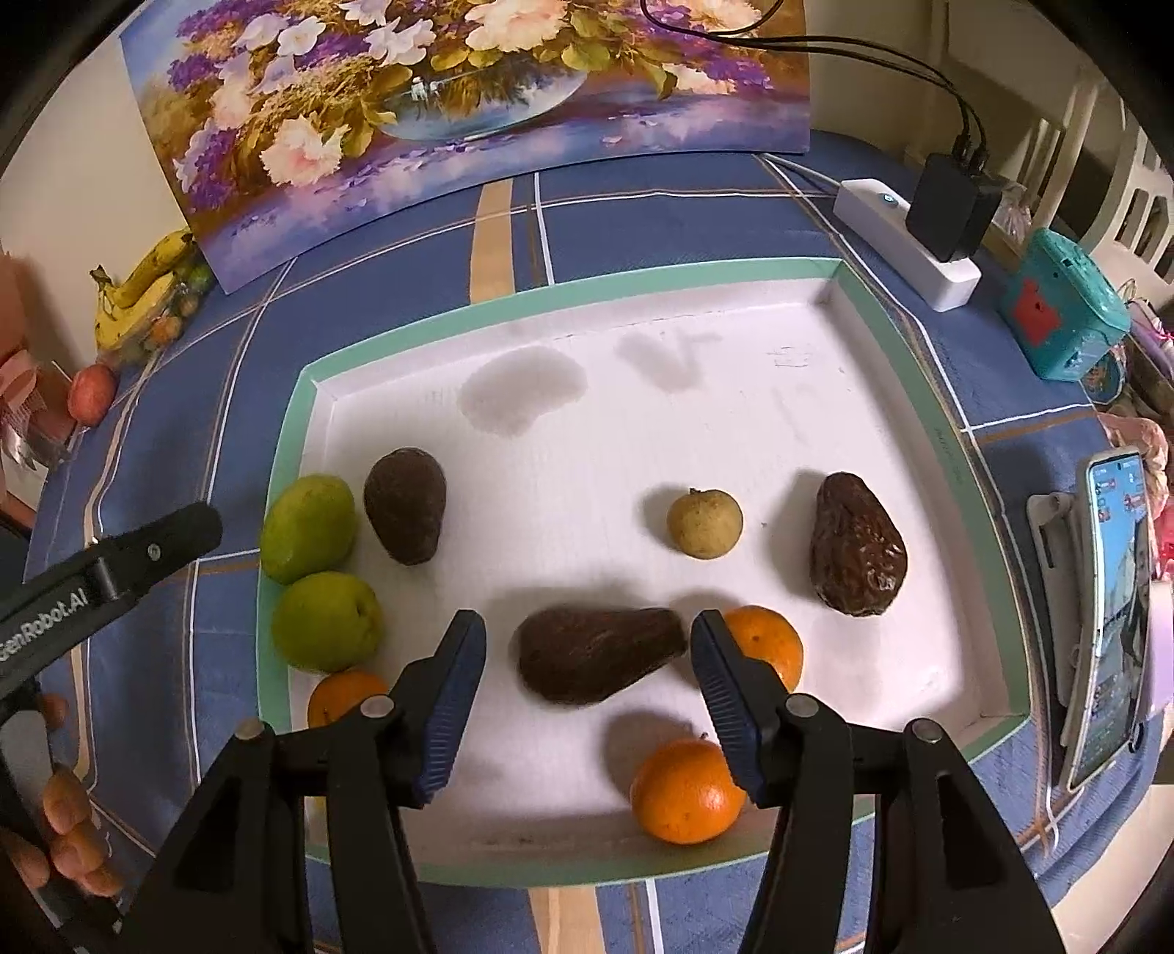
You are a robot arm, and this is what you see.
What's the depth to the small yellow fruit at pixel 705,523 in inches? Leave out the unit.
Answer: 5.7
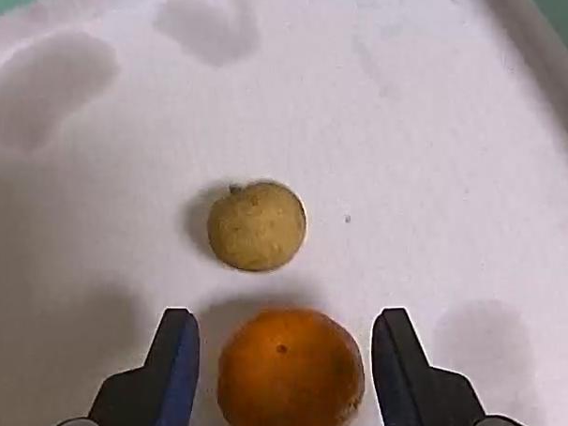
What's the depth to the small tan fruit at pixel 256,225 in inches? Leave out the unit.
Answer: 5.7
